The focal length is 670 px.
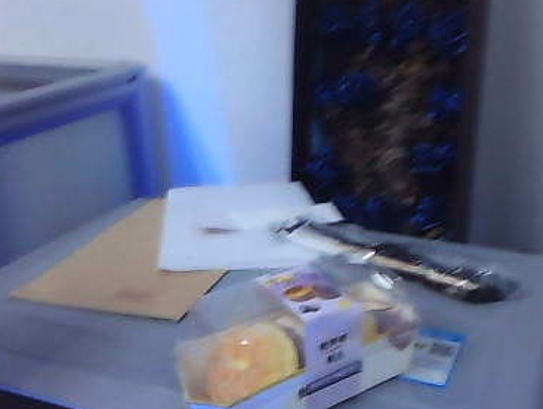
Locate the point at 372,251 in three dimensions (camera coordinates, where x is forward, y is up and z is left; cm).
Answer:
(58.5, -4.1, -8.8)

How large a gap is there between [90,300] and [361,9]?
0.469m

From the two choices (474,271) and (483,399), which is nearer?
(483,399)

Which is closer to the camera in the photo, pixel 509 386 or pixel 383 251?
pixel 509 386

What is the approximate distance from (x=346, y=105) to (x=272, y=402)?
0.509 meters

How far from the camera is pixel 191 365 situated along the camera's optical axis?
0.383 m

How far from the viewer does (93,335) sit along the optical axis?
0.494 metres

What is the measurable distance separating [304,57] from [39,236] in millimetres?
389

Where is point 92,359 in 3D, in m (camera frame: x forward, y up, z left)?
(0.467, -0.102, 0.118)

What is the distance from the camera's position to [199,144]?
1043mm

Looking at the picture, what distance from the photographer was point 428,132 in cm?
77.4

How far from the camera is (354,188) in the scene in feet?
2.664

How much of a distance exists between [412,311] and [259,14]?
0.618 metres

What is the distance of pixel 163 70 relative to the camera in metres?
1.026

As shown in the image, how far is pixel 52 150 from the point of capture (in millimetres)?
861

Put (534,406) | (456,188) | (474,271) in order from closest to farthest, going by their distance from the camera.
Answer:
(534,406), (474,271), (456,188)

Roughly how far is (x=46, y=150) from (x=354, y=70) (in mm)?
386

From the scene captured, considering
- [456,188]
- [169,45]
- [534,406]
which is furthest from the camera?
[169,45]

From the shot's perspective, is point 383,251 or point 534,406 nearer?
point 534,406

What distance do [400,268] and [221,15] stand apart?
54.7 centimetres

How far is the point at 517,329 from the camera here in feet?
1.542

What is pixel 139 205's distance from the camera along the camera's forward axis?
0.737 meters

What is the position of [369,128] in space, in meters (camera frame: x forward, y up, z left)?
(0.809, 0.093, -0.118)
